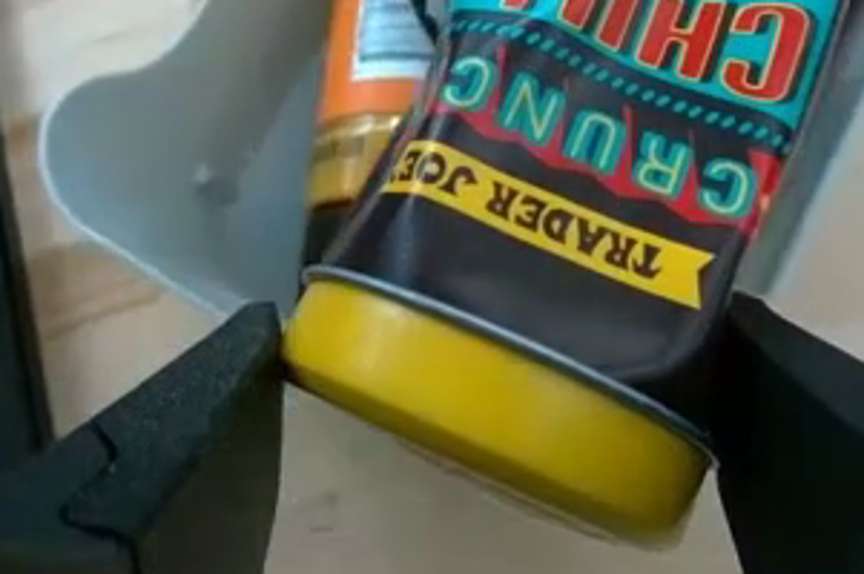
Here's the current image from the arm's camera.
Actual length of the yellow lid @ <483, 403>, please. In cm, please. about 4.4 cm
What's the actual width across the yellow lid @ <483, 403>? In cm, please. about 1.2 cm
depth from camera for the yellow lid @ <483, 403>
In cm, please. about 8.9 cm
